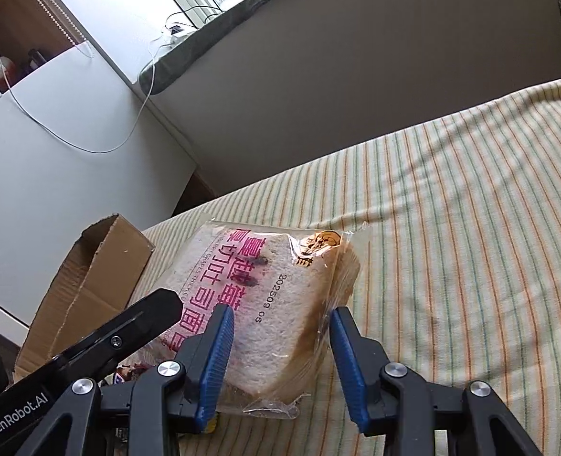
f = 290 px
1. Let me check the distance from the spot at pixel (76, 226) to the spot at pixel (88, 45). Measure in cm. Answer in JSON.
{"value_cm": 49.3}
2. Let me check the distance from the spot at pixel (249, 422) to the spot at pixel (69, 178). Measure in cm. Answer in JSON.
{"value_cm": 57.6}
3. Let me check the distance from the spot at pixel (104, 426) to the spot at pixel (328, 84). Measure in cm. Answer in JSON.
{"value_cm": 67.6}
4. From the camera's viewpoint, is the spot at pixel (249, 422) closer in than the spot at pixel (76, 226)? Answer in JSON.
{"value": true}
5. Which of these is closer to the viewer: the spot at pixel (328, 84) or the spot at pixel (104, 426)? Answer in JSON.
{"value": "spot at pixel (104, 426)"}
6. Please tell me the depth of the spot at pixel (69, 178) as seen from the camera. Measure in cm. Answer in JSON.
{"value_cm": 48.3}
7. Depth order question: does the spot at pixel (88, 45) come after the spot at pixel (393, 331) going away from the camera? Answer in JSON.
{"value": true}
